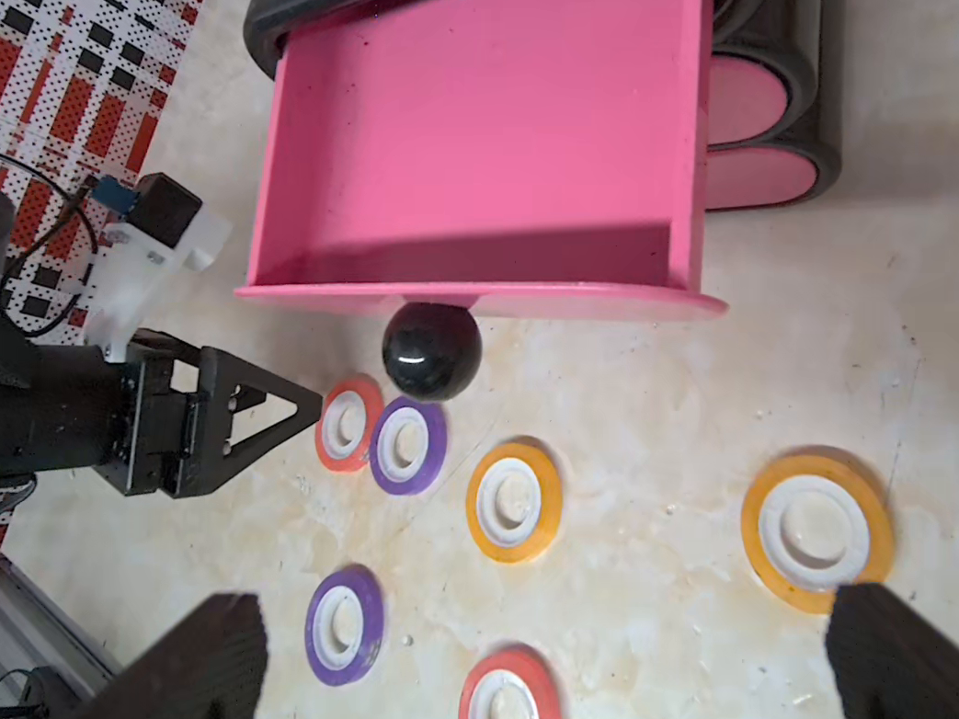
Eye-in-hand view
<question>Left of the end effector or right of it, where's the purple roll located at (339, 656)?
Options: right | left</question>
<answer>left</answer>
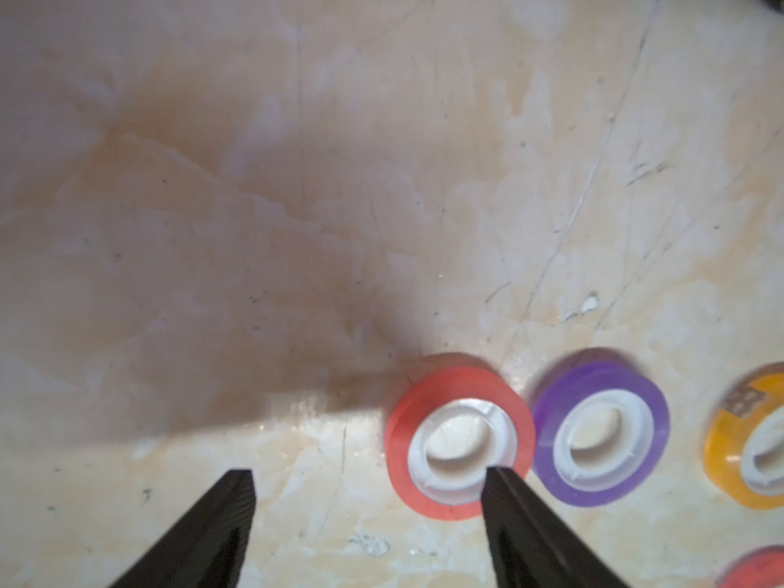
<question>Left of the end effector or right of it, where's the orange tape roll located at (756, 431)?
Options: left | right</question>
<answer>right</answer>
